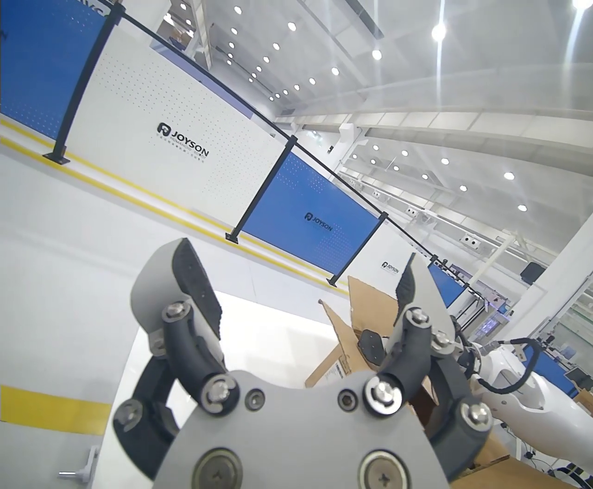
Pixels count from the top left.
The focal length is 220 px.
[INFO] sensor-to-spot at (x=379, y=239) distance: 2.88 m
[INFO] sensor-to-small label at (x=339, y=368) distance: 0.40 m
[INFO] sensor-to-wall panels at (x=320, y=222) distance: 2.52 m
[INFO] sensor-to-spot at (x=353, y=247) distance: 2.82 m
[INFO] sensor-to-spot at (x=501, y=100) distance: 5.98 m
